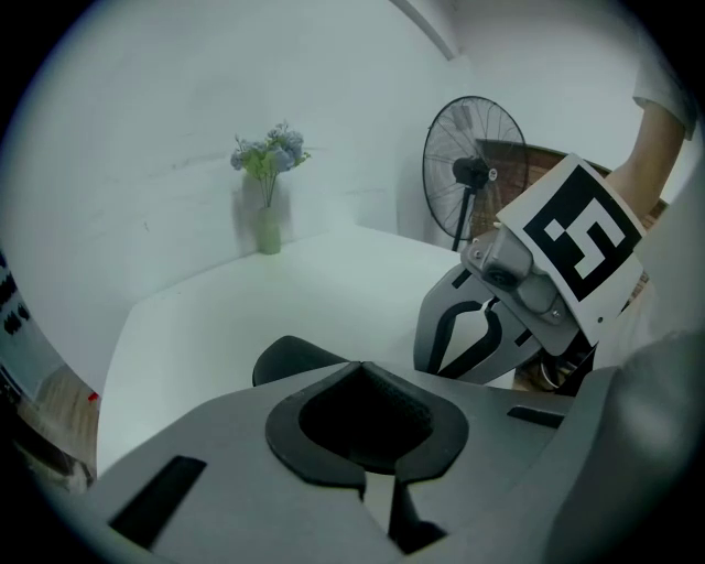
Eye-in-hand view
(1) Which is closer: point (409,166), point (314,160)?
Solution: point (314,160)
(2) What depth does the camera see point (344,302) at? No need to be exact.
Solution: 26 centimetres
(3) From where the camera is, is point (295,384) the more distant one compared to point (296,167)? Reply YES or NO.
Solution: NO
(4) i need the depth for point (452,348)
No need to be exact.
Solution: 18 centimetres
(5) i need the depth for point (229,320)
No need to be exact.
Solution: 22 centimetres
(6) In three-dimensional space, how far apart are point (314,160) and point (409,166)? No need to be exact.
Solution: 58 centimetres
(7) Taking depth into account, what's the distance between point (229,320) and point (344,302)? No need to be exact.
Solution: 19 centimetres
